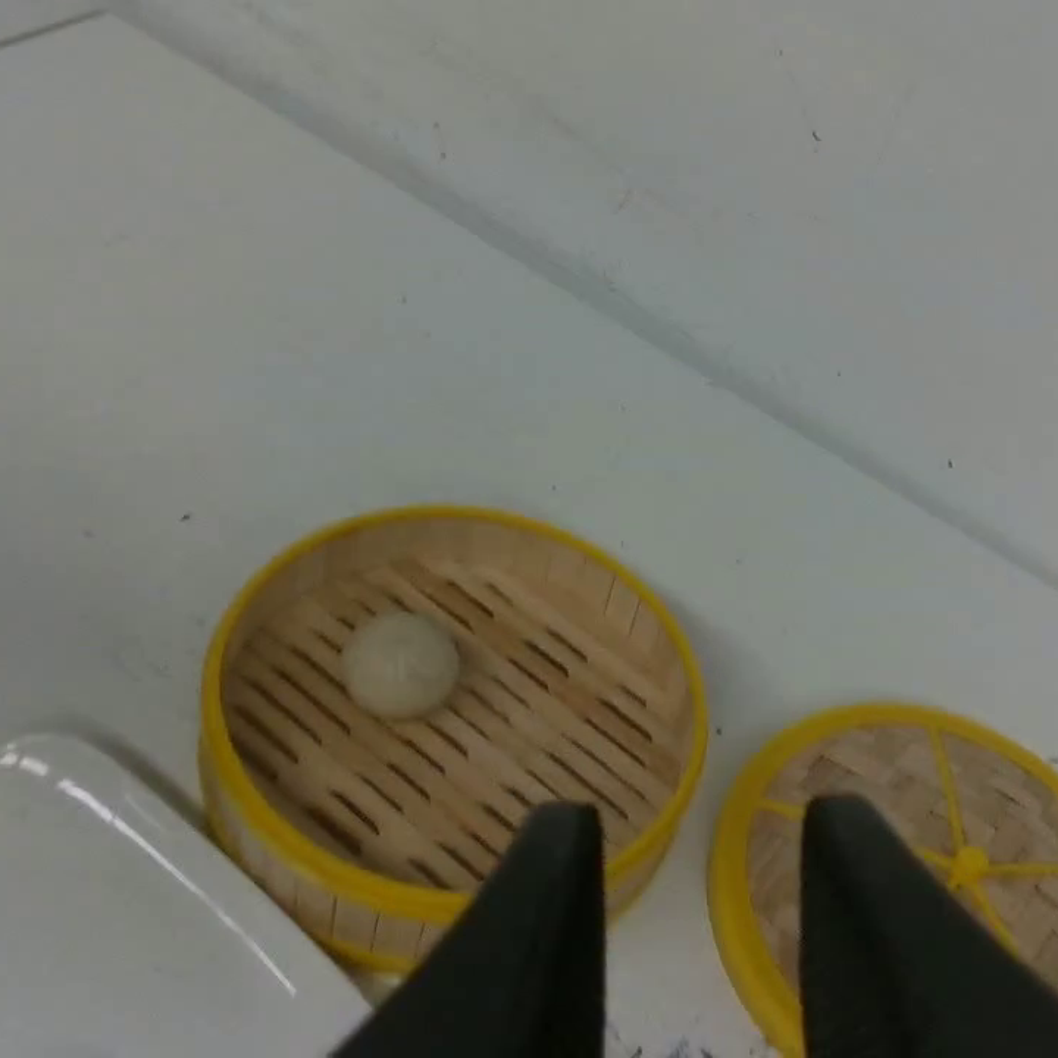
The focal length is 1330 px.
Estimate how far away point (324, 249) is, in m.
0.898
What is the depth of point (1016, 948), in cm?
59.9
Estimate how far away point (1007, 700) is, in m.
0.748
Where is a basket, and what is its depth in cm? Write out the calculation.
Location: (366, 810)
Endpoints: (203, 793), (693, 658)
Apparent span = √((693 − 203)² + (793 − 658)²) = 508 px
Real span ≈ 22.7 cm
Distance from the camera = focal length × real span ÷ apparent span = 1330 × 22.7 ÷ 508 = 59.4 cm
